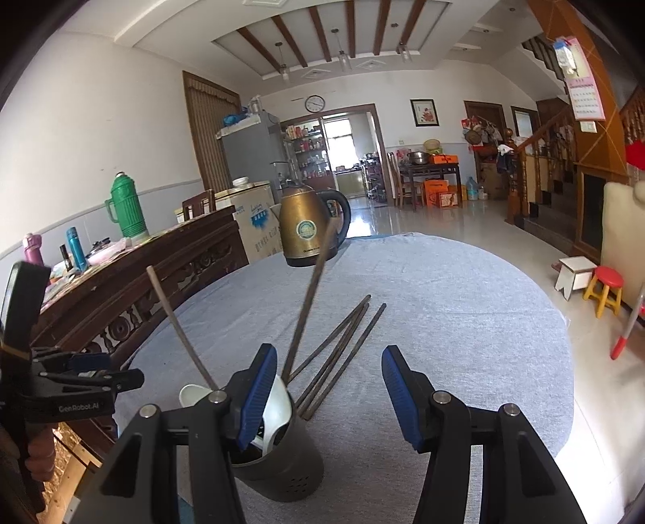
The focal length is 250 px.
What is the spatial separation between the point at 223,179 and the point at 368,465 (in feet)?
10.487

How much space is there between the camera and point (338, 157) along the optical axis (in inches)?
175.60

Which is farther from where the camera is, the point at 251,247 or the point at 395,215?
the point at 395,215

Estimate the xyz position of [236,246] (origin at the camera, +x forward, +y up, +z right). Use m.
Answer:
(1.017, 0.163, -0.396)

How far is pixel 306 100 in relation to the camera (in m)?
3.736

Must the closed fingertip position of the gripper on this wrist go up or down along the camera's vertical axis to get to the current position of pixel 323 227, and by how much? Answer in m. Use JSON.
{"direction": "up", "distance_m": 0.188}

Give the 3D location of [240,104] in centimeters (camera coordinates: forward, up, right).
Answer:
(319.5, 303.6, -146.9)

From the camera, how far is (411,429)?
0.068 meters

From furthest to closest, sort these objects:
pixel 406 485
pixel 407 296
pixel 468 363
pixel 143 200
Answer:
pixel 143 200 → pixel 407 296 → pixel 468 363 → pixel 406 485

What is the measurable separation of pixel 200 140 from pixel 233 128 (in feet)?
1.632

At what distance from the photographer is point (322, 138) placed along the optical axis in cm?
412.7

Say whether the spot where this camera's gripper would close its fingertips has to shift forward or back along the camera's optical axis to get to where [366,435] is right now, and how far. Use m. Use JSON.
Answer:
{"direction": "forward", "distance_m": 0.087}

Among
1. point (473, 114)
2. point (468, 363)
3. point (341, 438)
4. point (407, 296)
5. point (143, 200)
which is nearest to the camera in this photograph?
point (341, 438)

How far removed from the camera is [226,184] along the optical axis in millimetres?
2774

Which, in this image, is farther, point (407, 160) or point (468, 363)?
point (407, 160)

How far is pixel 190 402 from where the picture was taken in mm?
148

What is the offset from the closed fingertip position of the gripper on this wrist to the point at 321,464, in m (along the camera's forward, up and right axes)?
(0.056, -0.132, -0.006)

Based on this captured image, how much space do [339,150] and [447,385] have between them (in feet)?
16.265

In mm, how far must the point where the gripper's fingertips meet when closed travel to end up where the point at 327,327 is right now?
278

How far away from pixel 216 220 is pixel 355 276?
62.9 cm

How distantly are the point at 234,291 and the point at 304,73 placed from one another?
4381mm

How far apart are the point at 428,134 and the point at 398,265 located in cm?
457.6

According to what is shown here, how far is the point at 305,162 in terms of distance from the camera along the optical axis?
14.195 ft

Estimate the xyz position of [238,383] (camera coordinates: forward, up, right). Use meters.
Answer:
(0.081, -0.037, -0.033)

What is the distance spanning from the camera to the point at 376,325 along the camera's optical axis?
0.383 m

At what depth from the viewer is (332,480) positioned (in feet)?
0.578

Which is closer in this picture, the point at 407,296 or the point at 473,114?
the point at 407,296
